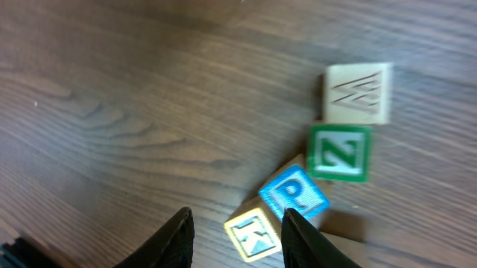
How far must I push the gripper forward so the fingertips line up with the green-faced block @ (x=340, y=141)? 4.1 cm
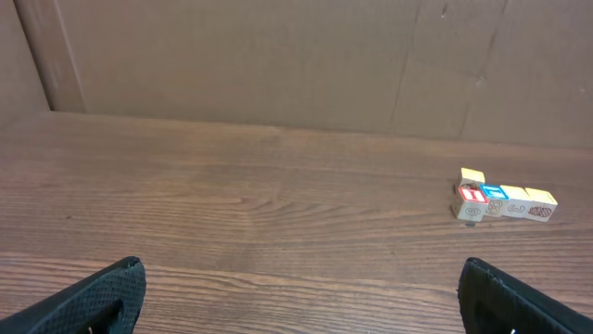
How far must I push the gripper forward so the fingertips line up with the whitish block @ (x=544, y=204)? 25.6 cm
